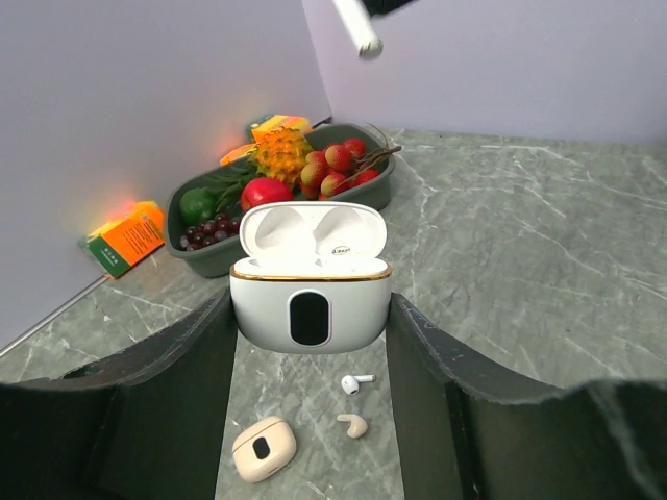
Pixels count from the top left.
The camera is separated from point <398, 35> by 74 cm.
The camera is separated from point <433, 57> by 72 cm.
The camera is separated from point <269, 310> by 13 cm.
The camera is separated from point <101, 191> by 67 cm.
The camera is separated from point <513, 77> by 65 cm.
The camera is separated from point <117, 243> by 64 cm.
